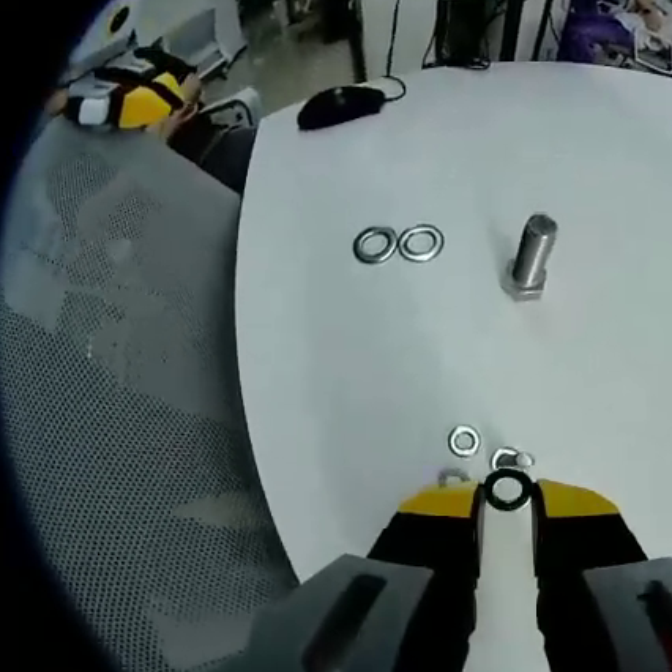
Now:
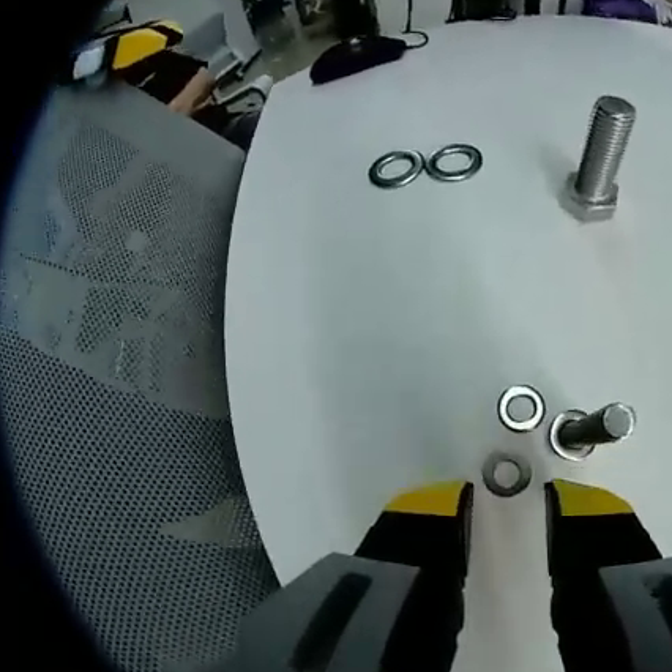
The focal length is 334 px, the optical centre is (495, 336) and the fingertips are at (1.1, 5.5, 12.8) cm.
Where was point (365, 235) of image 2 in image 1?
[351, 305]
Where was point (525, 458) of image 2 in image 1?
[467, 475]
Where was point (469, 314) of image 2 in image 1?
[429, 373]
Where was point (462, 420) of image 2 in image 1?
[424, 446]
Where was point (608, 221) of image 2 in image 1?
[538, 301]
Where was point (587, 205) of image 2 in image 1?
[520, 290]
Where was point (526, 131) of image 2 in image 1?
[481, 211]
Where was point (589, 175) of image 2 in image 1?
[522, 270]
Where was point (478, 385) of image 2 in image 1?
[434, 423]
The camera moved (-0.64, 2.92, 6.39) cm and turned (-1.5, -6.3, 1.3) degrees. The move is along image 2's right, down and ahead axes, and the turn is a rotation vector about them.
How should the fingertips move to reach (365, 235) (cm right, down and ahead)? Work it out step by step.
Match in image 1: (351, 305)
Lens distortion: too large to triangulate
Depth by eye ~ 16.7 cm
Right of the camera ~ -7.1 cm
Down from the camera ~ -5.5 cm
From the fingertips = (right, down, depth) - fingertips = (-7.1, -5.5, 16.7) - (1.1, 5.5, 12.8) = (-8.2, -11.0, 3.9) cm
Would closing now pinch that exact spot? no
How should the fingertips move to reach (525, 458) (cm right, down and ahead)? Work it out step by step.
Match in image 1: (467, 475)
Lens distortion: too large to triangulate
Depth by eye ~ 12.7 cm
Right of the camera ~ 1.2 cm
Down from the camera ~ 4.9 cm
From the fingertips = (right, down, depth) - fingertips = (1.2, 4.9, 12.7) - (1.1, 5.5, 12.8) = (0.1, -0.6, -0.1) cm
Would closing now pinch that exact spot? yes
